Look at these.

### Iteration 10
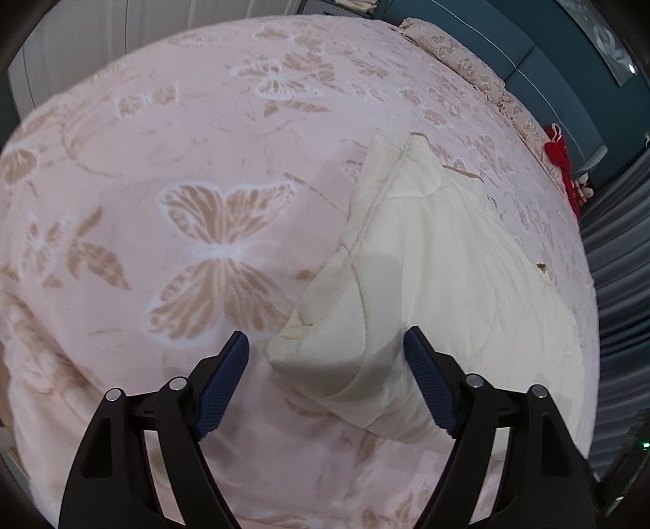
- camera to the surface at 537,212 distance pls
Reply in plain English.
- Along the camera's viewing axis, the surface at 537,212 is 48.1 cm out.
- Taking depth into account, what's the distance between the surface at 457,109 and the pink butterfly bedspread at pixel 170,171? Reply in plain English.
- Measured in 3D, the distance from the surface at 457,109 to the pink butterfly bedspread at pixel 170,171 is 67.6 cm.

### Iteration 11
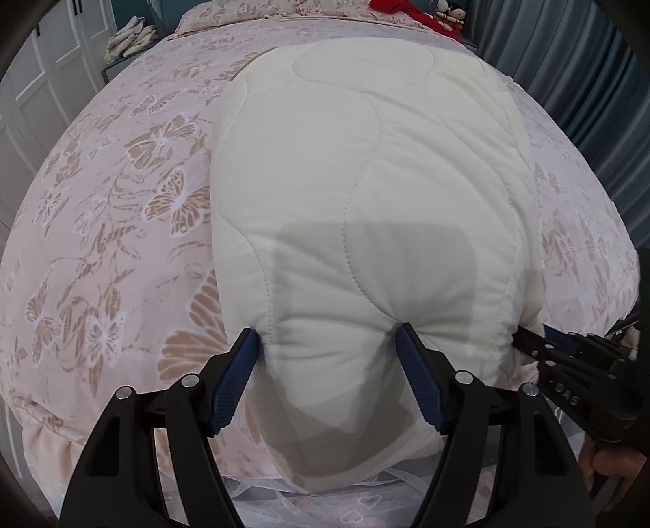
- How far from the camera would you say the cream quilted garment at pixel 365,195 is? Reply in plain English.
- Relative to the camera, the cream quilted garment at pixel 365,195 sits at a depth of 11.5 cm.
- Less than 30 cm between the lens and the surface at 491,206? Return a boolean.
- true
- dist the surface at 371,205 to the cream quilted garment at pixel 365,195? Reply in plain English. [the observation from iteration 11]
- As the crow flies, the surface at 371,205 to the cream quilted garment at pixel 365,195 is 0.5 cm.
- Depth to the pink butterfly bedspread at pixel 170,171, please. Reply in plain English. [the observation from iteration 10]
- The distance between the lens and the pink butterfly bedspread at pixel 170,171 is 15.0 cm.
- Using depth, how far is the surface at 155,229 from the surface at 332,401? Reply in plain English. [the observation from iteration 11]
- A straight line from the surface at 155,229 to the surface at 332,401 would be 24.7 cm long.
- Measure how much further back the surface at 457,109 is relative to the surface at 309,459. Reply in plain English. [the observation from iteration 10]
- Relative to the camera, the surface at 457,109 is deeper than the surface at 309,459 by 38.4 cm.
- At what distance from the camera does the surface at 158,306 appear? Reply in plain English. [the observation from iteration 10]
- The surface at 158,306 is at a depth of 11.7 cm.
